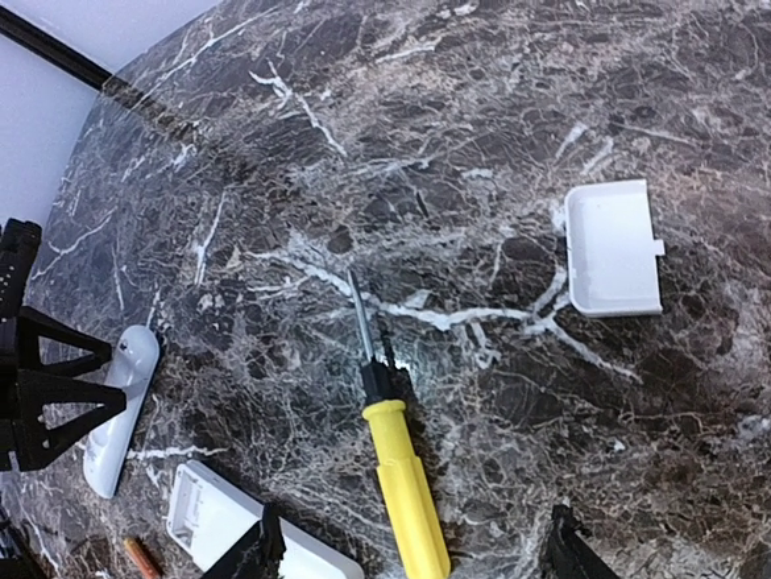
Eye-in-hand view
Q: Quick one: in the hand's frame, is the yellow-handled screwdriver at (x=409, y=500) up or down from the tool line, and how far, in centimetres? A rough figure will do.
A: 5 down
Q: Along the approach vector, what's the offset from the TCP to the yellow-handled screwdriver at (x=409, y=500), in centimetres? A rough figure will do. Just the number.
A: 6
